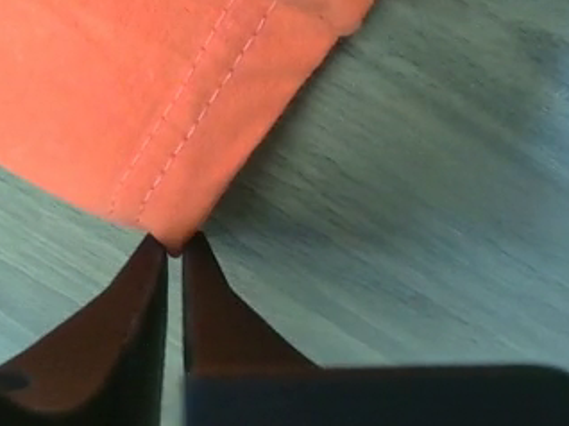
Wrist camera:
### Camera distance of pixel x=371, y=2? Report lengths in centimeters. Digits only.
10.6

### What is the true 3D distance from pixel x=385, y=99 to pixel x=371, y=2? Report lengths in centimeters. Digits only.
2.0

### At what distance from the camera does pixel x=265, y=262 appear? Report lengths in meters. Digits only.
0.157

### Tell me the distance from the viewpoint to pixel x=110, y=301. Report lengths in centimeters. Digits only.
10.3

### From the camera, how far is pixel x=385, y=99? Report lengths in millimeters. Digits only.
121

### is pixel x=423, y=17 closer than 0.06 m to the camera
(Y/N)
N

